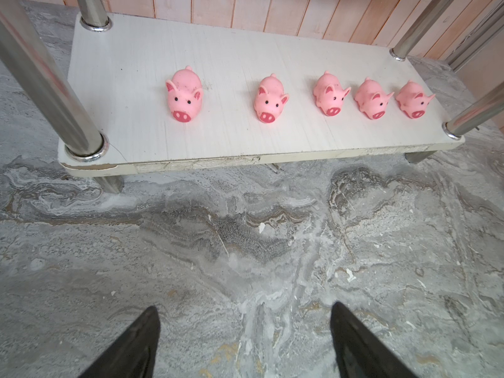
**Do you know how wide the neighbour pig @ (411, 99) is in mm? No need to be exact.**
38 millimetres

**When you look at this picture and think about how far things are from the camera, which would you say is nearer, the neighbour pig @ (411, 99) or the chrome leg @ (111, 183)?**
The chrome leg

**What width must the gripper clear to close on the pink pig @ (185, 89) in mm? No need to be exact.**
32 millimetres

